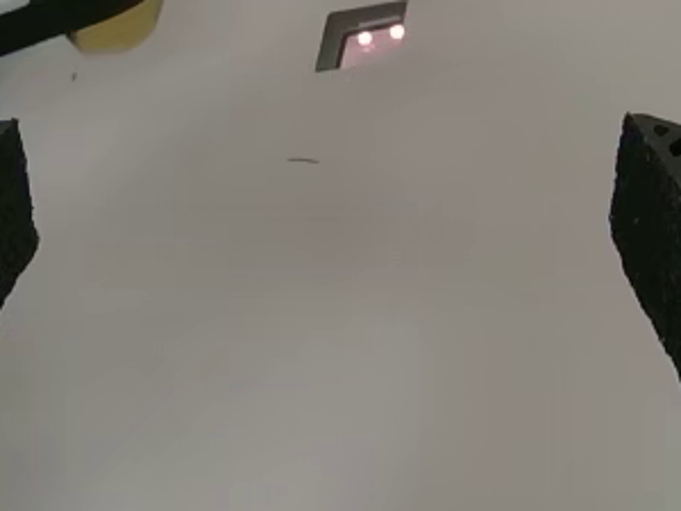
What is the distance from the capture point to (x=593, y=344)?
43.4 cm

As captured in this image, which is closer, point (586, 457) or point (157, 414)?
point (586, 457)

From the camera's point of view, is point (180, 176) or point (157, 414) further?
point (180, 176)

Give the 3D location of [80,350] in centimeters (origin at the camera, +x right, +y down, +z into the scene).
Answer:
(-16.5, 6.0, 58.5)

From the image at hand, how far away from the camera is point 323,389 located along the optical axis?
1.618 ft

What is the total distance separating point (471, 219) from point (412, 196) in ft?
0.14

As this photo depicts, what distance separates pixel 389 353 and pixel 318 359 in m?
0.04

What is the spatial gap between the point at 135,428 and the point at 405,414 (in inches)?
6.76

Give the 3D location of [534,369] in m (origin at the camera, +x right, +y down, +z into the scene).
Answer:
(0.095, 0.055, 0.442)

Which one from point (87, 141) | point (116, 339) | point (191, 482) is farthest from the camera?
point (87, 141)

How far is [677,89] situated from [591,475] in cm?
20.8

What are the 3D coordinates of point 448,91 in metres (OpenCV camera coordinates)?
(0.066, -0.100, 0.538)

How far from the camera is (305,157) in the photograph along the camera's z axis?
1.864ft

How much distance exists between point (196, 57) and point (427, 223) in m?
0.26

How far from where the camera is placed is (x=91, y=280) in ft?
2.00

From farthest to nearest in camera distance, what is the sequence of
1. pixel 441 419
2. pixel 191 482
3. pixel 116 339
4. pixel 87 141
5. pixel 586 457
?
pixel 87 141 > pixel 116 339 > pixel 191 482 > pixel 441 419 > pixel 586 457

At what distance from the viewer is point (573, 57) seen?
0.51m

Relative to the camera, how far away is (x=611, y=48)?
496 millimetres

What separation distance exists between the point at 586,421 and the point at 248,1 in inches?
15.89

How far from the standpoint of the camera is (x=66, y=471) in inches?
21.60

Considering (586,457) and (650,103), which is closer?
(586,457)

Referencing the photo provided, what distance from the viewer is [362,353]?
49.1 centimetres

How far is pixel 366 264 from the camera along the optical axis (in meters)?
0.51
